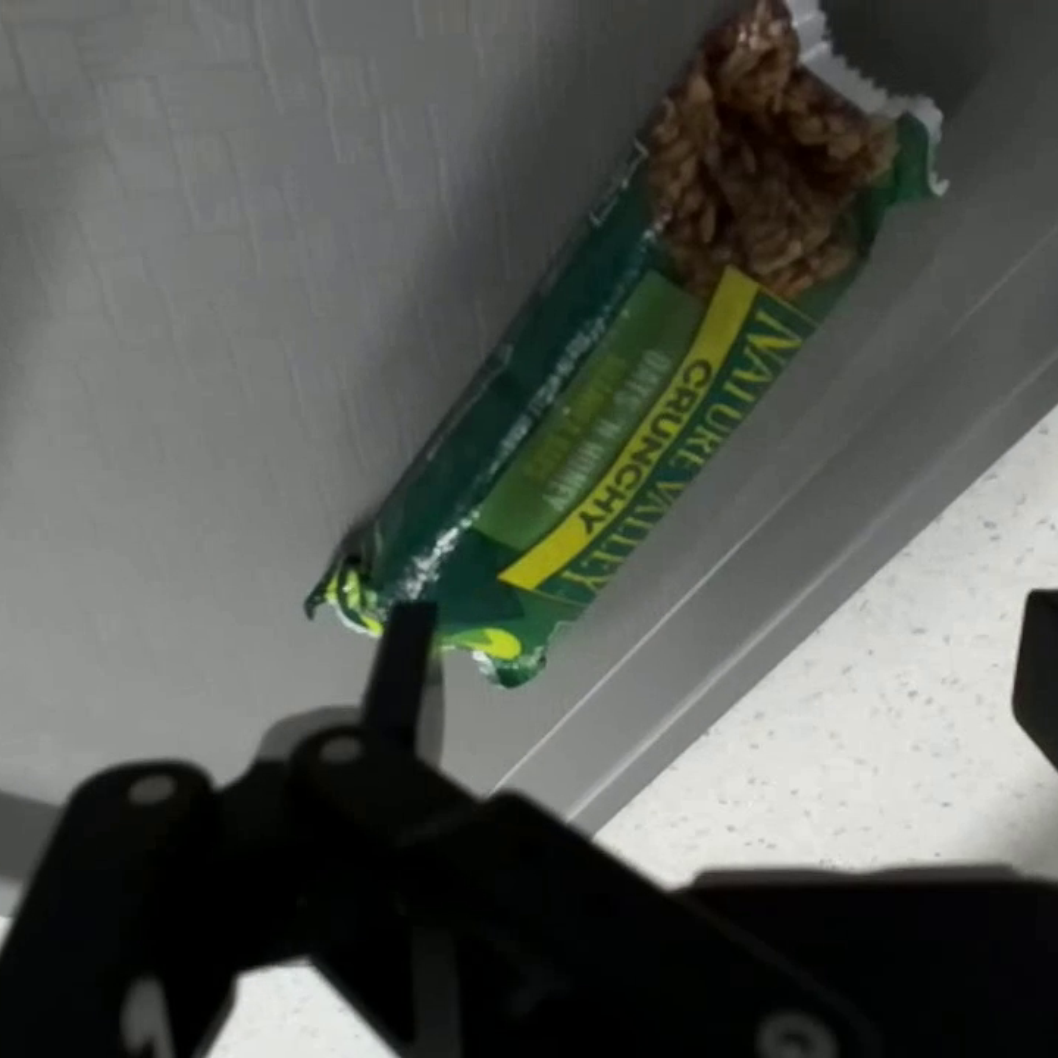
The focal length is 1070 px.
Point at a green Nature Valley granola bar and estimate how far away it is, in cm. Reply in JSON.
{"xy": [698, 281], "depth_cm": 16.6}
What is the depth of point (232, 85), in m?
0.157
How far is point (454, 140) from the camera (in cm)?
17.0
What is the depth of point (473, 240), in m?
0.180
